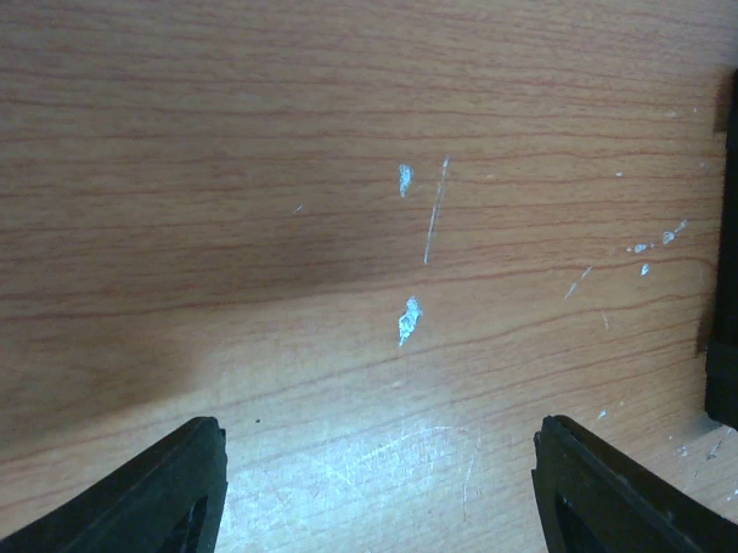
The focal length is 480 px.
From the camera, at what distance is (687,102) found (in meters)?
0.17

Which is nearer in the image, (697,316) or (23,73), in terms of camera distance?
(23,73)

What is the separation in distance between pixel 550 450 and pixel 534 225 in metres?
0.08

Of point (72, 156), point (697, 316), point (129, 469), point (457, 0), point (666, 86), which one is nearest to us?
point (129, 469)

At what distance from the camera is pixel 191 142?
102mm

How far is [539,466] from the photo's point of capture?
0.10 m

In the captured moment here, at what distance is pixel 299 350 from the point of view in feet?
0.39

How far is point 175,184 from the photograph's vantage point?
0.334 feet

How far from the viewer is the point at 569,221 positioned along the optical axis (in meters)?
0.15

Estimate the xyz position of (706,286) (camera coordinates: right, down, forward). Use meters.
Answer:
(0.139, 0.004, 0.192)

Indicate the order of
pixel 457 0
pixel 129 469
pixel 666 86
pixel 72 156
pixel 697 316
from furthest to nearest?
1. pixel 697 316
2. pixel 666 86
3. pixel 457 0
4. pixel 72 156
5. pixel 129 469

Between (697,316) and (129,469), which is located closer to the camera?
(129,469)

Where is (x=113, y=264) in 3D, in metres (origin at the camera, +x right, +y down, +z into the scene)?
(-0.053, -0.003, 0.099)

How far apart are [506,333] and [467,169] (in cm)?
5.3

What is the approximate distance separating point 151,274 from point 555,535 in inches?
3.74

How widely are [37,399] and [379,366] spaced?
3.08 inches

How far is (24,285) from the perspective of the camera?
0.304 ft

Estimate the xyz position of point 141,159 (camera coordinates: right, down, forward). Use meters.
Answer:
(-0.047, -0.024, 0.098)

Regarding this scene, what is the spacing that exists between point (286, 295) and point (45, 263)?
5.0 cm

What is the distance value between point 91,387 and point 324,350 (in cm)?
5.2

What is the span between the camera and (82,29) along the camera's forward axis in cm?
9.0

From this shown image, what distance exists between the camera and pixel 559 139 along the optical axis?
14.7cm

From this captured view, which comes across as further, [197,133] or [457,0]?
[457,0]
